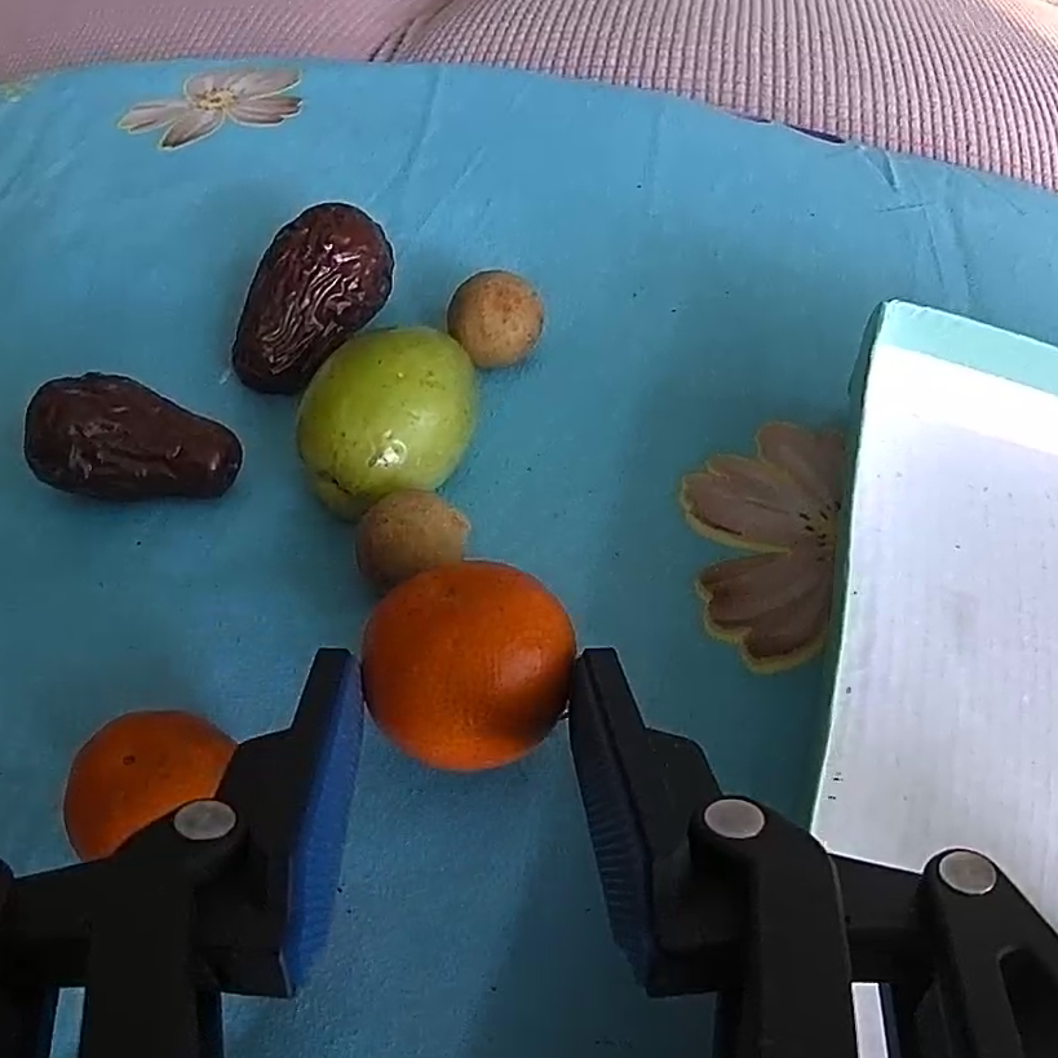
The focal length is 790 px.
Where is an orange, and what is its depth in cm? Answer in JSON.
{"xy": [464, 650], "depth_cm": 11.6}
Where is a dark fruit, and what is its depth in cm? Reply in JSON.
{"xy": [321, 282], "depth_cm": 20.2}
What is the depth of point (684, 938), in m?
0.06
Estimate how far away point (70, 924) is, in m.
0.06
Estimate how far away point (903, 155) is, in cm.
27.8
